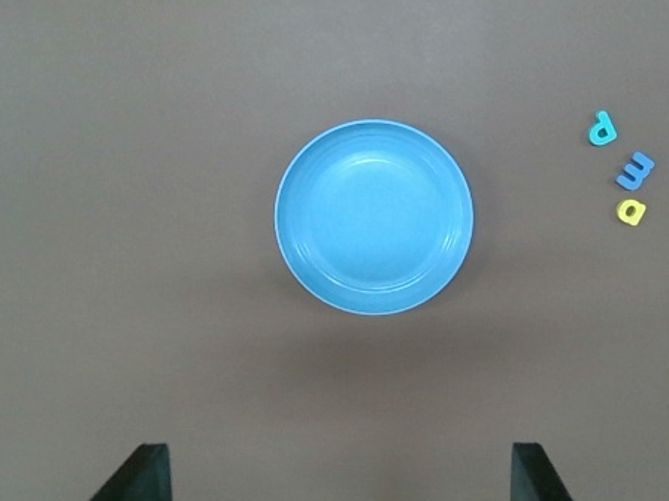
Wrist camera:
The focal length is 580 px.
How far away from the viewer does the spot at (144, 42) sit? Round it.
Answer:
59 centimeters
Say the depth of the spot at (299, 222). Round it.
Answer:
60 centimeters
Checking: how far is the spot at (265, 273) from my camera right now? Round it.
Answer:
62 centimeters
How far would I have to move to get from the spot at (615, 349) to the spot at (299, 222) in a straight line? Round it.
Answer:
37 centimeters
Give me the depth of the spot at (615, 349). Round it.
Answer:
61 centimeters
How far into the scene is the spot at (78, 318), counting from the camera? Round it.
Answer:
65 centimeters
